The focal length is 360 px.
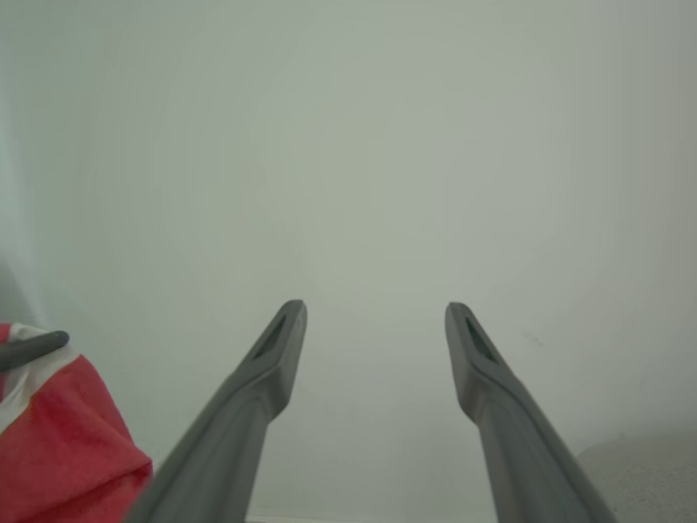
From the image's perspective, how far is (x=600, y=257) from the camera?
1.651 ft

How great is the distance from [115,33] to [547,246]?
0.856m

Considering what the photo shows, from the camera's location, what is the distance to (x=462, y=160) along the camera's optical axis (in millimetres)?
550

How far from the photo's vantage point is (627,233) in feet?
1.602

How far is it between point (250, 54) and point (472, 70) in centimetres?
36.8

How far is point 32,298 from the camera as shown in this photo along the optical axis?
0.861m

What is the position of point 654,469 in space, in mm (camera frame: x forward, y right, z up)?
(331, 335, -227)

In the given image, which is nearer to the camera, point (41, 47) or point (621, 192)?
point (621, 192)

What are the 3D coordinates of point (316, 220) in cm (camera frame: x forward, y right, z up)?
(63.4, -5.7, 7.1)

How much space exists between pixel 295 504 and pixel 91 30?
101.9cm

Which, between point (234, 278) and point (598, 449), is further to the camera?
point (234, 278)

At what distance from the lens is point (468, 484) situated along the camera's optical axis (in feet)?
1.983

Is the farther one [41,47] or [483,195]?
[41,47]

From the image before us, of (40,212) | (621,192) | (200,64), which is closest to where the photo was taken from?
(621,192)

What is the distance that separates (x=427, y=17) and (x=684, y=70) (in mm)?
368

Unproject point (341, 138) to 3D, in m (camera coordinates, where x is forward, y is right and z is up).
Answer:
(0.604, -0.011, 0.202)

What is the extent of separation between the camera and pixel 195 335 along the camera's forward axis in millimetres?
736

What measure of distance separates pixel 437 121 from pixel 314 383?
508 mm

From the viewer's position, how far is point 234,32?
635 millimetres

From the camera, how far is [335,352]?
0.651m

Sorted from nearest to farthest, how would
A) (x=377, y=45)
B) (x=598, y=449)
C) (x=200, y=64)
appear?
(x=598, y=449) < (x=377, y=45) < (x=200, y=64)

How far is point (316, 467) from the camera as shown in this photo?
692 millimetres

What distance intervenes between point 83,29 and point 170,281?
0.503 metres
